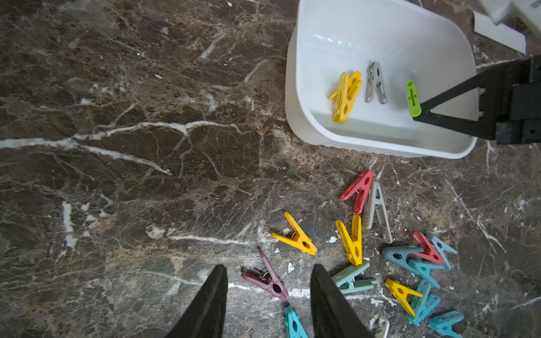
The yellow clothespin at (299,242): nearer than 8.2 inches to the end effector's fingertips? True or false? True
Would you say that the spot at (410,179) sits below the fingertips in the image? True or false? False
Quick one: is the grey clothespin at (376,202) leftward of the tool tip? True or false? False
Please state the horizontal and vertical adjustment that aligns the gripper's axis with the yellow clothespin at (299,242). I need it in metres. 0.036 metres to the right, then 0.077 metres down
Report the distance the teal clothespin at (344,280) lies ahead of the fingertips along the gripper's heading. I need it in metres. Approximately 0.080 metres
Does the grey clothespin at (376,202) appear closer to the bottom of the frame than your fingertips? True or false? False
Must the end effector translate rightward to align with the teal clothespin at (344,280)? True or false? True
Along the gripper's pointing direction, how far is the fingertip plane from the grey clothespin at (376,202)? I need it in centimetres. Approximately 13.7 centimetres
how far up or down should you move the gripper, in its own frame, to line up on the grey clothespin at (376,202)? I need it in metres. 0.058 metres down
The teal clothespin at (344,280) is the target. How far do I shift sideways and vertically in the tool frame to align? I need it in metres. 0.090 metres to the right, then 0.122 metres down
